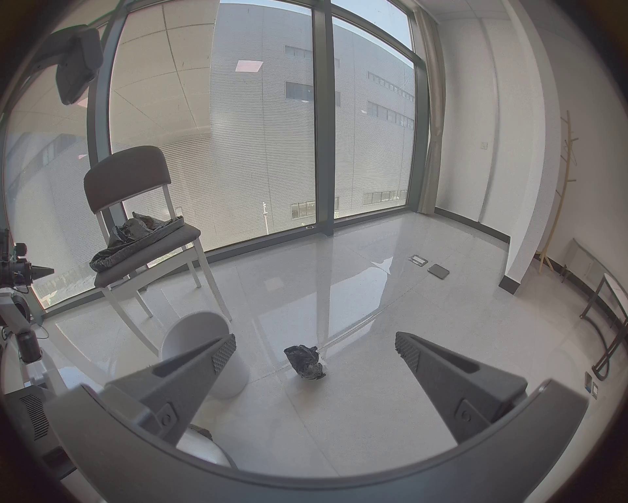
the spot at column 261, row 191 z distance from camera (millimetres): 1169
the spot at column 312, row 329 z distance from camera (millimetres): 667
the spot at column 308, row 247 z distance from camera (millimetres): 1263
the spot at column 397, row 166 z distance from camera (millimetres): 1779
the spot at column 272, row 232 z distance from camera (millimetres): 1360
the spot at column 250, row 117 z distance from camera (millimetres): 900
